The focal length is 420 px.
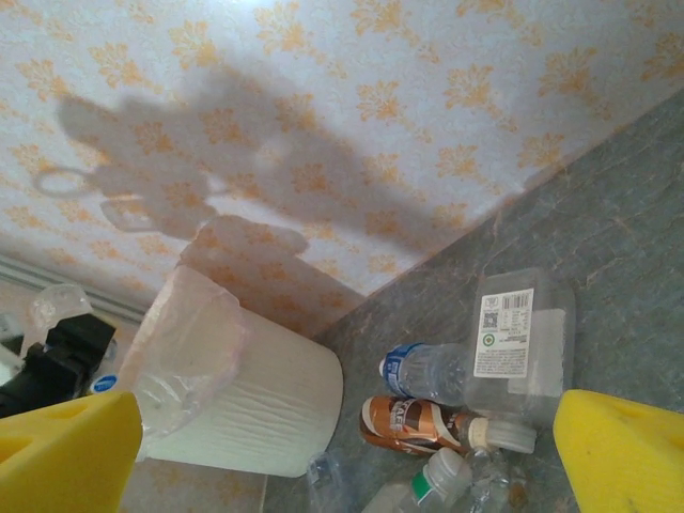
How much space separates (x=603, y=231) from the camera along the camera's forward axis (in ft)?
1.357

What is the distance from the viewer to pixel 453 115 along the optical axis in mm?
459

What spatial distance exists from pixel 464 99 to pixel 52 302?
1.673 feet

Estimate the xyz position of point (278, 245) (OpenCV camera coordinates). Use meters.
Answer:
(-0.106, -0.012, 0.654)

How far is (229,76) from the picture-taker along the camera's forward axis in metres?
0.445

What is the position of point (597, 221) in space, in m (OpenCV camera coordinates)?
(0.257, -0.032, 0.423)

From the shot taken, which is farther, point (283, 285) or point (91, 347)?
point (283, 285)

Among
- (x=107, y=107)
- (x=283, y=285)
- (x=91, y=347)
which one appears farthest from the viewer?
(x=283, y=285)

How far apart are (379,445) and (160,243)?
459 mm

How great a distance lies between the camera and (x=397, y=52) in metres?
0.411

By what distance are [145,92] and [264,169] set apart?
15.8cm

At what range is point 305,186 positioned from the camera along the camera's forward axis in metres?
0.556

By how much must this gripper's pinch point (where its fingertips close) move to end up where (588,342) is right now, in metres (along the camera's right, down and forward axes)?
(0.221, 0.047, 0.285)

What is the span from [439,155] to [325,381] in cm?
38.0

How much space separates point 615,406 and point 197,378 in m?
0.497

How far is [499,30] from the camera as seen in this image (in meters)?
0.387

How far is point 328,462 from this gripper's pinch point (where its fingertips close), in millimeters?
573

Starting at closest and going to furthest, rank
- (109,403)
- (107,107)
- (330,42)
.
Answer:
(109,403) → (330,42) → (107,107)

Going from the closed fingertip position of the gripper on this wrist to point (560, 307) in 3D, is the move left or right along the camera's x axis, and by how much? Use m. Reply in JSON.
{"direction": "right", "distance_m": 0.194}

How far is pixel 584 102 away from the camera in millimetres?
433

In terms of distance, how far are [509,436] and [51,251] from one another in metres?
0.756

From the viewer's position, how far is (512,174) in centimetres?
51.3

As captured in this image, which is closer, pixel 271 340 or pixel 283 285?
pixel 271 340

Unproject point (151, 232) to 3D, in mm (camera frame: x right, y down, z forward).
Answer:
(-307, -32, 656)

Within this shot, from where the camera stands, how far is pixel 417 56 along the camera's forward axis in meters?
0.413

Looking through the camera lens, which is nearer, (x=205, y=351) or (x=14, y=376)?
(x=14, y=376)

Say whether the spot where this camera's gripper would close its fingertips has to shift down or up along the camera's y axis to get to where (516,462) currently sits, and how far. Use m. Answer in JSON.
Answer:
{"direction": "down", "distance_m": 0.159}
